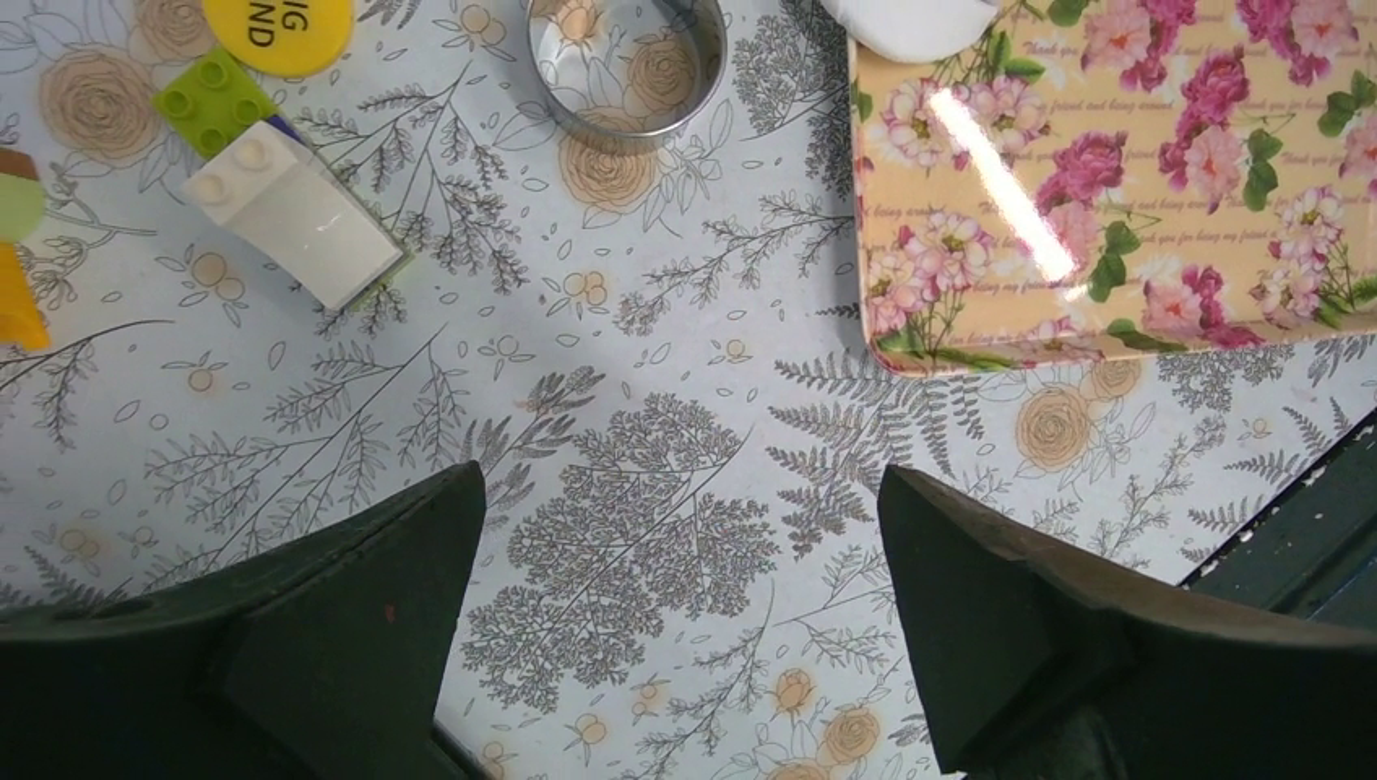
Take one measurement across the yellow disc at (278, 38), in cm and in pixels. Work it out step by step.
Real size ≈ 4.5 cm
Edges: (218, 38), (349, 38)
Size in the image = 349 - 218 = 131 px
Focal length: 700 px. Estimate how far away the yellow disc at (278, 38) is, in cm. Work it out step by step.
Distance = focal length · real size / size in the image = 700 · 4.5 / 131 = 24.0 cm
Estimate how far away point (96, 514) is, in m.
0.266
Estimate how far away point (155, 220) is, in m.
0.257
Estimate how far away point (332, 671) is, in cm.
8.7
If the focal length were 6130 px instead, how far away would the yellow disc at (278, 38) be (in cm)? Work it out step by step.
Distance = focal length · real size / size in the image = 6130 · 4.5 / 131 = 210.6 cm
